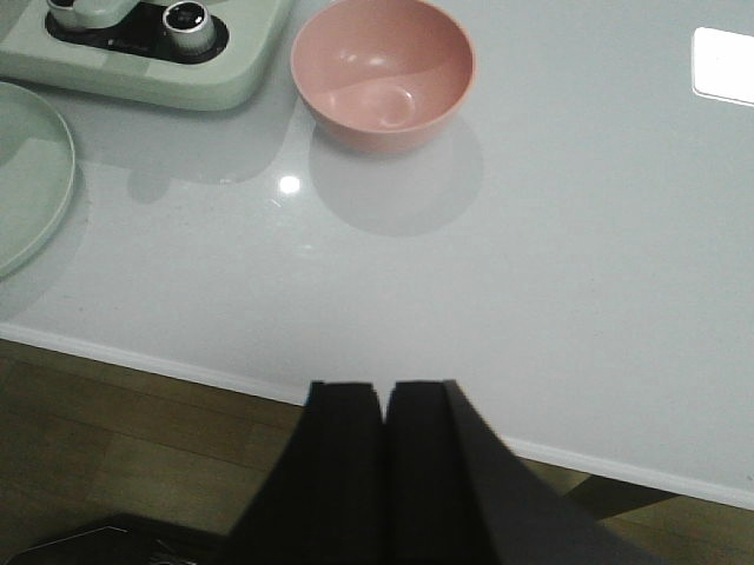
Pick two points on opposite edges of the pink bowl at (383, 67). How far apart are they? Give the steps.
Physical size ≈ 12.7 cm
Opposite edges: (292, 75), (473, 75)
Size in the image = 473 - 292 = 181 px
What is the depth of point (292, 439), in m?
0.091
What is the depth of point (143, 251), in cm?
41.3
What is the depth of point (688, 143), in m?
0.466
